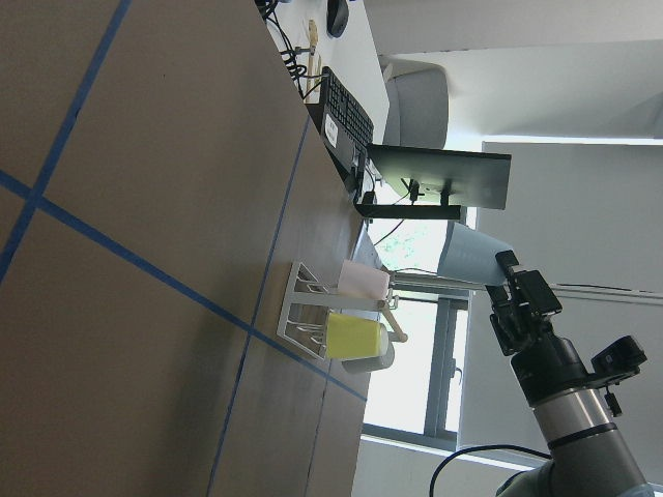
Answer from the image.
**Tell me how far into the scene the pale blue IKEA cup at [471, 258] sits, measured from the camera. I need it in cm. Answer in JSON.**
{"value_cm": 62.8}

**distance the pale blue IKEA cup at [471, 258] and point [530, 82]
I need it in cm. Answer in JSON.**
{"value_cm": 208.6}

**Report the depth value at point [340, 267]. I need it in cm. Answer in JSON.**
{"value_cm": 108.3}

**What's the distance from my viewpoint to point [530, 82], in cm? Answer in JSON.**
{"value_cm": 236.5}

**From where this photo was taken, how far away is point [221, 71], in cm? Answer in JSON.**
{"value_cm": 59.3}

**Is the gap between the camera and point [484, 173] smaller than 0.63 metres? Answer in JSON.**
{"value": false}

